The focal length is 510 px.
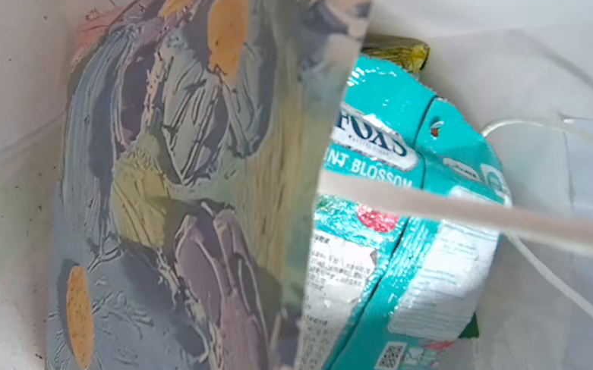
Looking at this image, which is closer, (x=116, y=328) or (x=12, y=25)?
(x=116, y=328)

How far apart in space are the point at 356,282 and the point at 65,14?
22.0cm

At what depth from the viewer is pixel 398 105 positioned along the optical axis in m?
0.205

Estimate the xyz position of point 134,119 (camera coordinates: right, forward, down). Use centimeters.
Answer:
(-4.7, 14.4, -1.8)

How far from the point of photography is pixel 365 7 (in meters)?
0.081

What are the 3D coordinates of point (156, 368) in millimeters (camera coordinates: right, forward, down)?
(-36, 133, 43)

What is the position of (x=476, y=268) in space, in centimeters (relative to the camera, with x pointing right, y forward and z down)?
(7.5, 22.4, 3.2)

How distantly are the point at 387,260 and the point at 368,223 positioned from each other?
0.019m

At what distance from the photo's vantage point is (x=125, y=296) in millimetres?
148

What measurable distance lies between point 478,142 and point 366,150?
0.070 meters

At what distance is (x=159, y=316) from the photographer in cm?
13.1

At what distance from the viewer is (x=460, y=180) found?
0.222 m

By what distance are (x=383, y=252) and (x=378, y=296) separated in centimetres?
1.9

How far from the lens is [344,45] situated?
81 millimetres

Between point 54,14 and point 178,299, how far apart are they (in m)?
0.228

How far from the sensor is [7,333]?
28.9cm

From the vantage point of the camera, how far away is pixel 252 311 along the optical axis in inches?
3.66

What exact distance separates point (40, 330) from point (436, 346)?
21.8 centimetres

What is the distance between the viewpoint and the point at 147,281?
136mm
